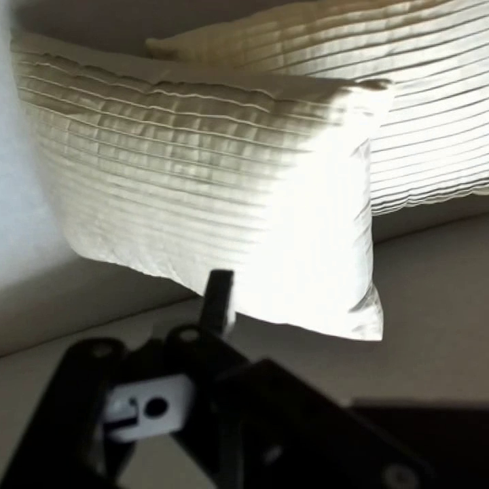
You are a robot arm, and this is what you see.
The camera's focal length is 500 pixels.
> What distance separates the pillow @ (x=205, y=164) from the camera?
~41.1 centimeters.
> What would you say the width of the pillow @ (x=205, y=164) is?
~20.7 centimeters.
